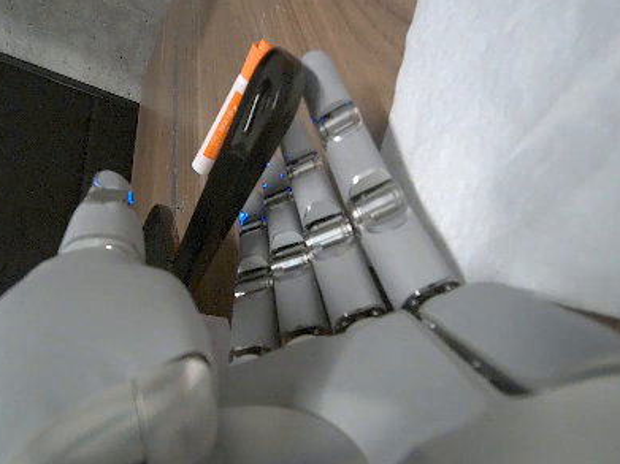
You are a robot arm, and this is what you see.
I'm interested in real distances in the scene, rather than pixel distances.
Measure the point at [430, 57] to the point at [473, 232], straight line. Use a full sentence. Going straight from the point at [430, 57] to the point at [473, 232] covers 0.074 m.
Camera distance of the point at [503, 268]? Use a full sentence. Seen from the camera, the point at [503, 268] lies at a depth of 0.114 m.
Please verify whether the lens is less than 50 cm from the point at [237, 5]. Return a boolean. True
